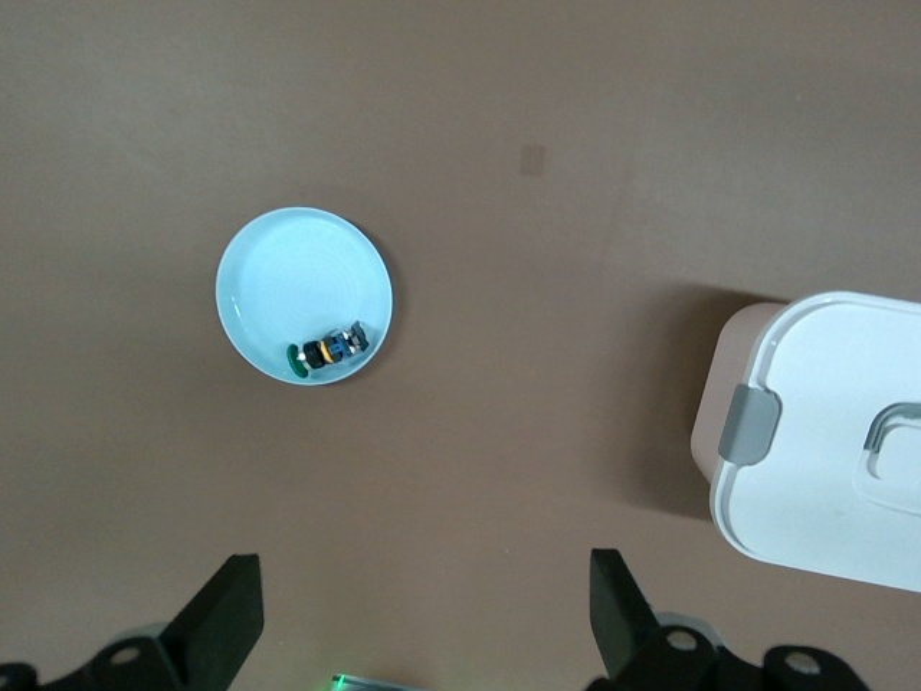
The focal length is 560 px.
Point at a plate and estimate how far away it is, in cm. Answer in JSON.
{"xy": [302, 274], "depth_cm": 58.6}
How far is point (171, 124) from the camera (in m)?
0.56
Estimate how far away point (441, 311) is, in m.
0.59
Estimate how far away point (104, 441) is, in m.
0.64
